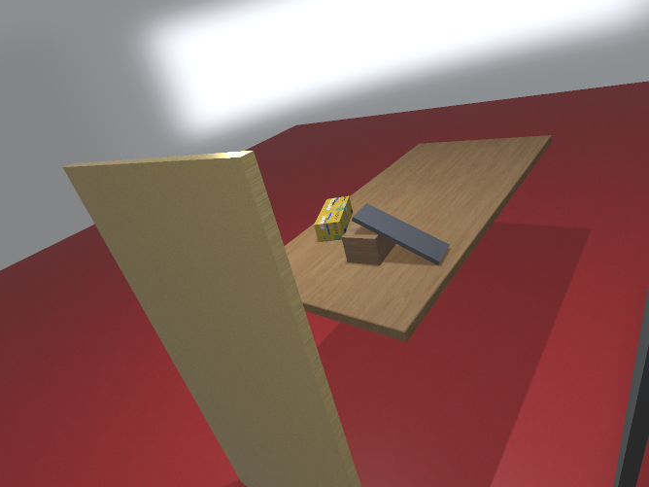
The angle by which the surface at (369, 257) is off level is 90°.
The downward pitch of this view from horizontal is 26°.
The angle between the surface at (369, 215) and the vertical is 61°.
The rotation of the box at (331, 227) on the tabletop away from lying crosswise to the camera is 78°.
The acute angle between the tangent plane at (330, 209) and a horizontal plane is 0°.
